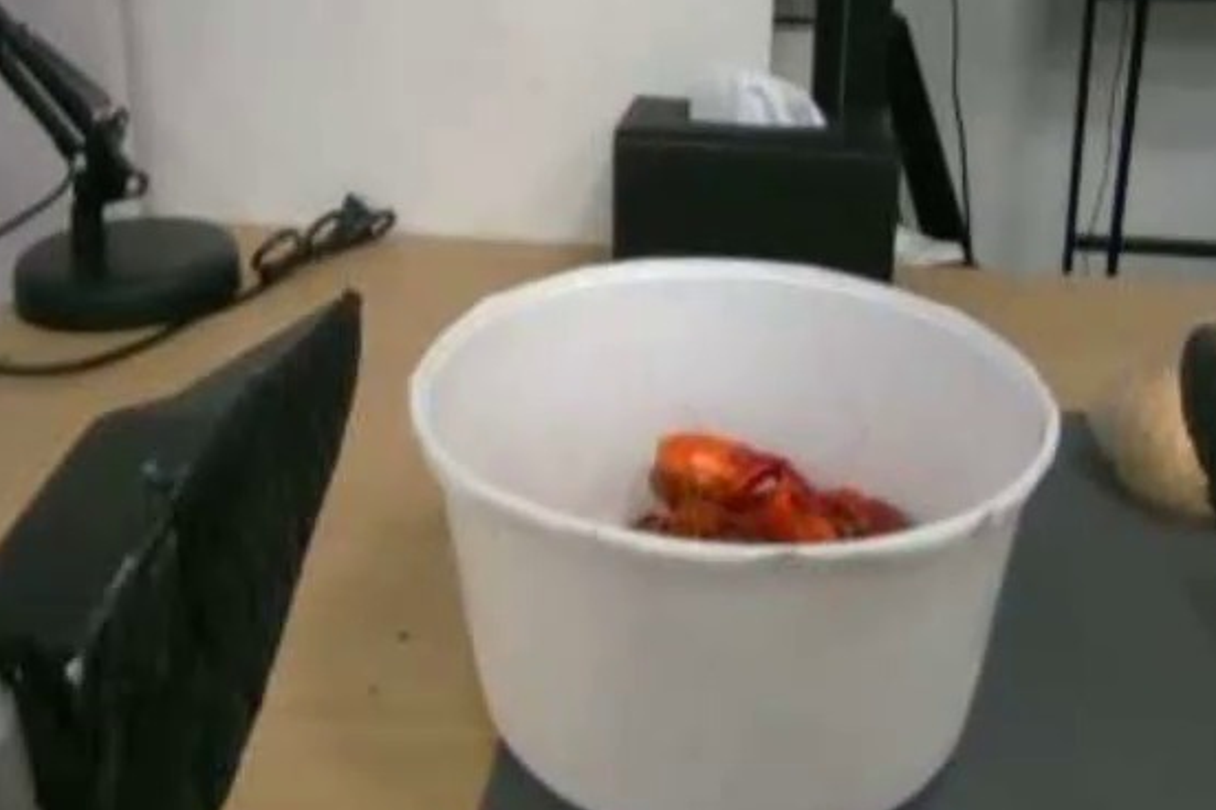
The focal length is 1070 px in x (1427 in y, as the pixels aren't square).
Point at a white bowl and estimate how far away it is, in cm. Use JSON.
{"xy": [719, 696], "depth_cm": 31.0}
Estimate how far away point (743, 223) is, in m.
0.750
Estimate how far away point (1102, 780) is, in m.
0.371
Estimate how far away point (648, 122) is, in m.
0.761
